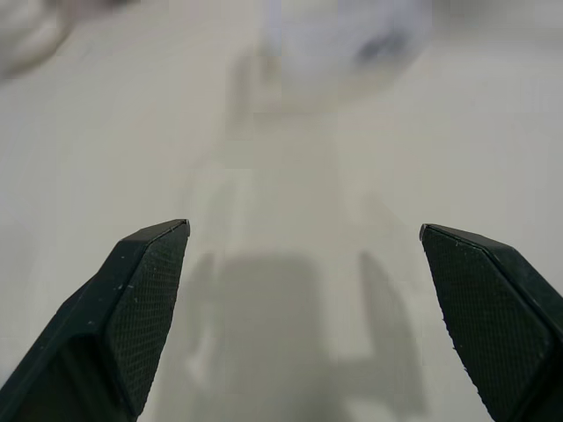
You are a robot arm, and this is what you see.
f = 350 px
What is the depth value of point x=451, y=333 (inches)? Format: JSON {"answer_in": 3.4}
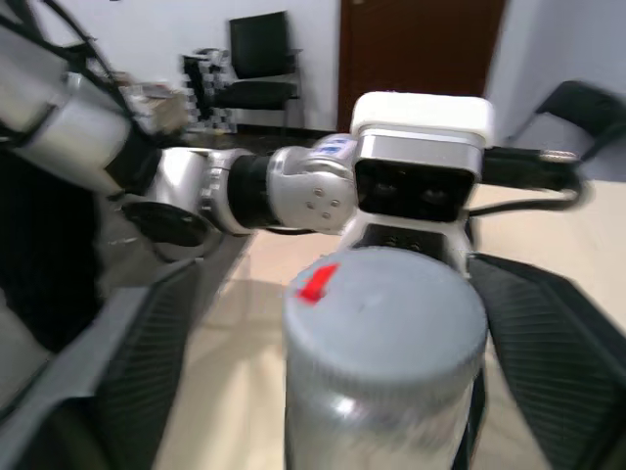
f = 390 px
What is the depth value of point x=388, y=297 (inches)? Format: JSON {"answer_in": 3.5}
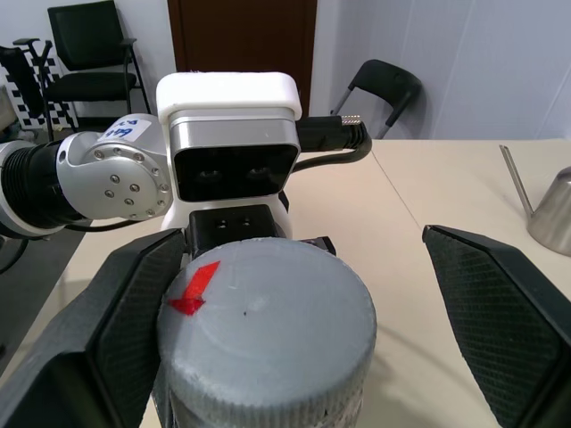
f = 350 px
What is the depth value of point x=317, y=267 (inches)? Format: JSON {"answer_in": 3.3}
